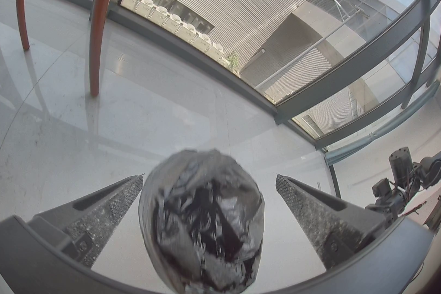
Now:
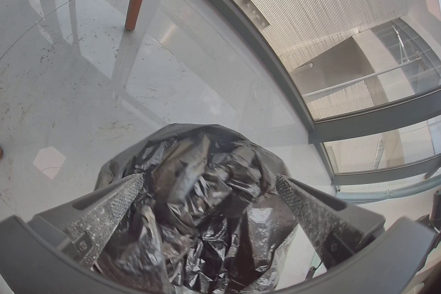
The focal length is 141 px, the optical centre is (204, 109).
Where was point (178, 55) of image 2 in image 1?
[139, 101]
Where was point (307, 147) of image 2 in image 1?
[277, 128]
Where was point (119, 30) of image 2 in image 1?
[86, 98]
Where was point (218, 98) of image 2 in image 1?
[182, 123]
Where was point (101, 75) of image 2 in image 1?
[88, 140]
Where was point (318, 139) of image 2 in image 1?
[285, 118]
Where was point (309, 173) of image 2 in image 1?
[288, 149]
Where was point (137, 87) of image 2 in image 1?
[118, 140]
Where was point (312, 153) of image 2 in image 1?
[284, 131]
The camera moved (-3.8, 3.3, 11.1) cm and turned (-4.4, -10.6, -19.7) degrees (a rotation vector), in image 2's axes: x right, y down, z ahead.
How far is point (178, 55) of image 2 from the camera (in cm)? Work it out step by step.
Match in image 1: (139, 101)
Lens distortion: small
With the camera's turn undone = (139, 101) rotated by (4.4, 10.6, 19.7) degrees = (175, 75)
Disparity in y = 75 - 55 = 20 px
Pixels from centre = 75 - 109 = -34 px
Depth = (focal length * move down - pixels from centre * move ahead) / disparity = (141 * 3.3 - (-34) * 11.1) / 20 = (465.3 - (-377.4)) / 20 = 842.7 / 20 = 42.1 cm
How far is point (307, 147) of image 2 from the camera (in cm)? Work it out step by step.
Match in image 1: (277, 128)
Lens distortion: too large to triangulate
Depth ≈ 88.9 cm
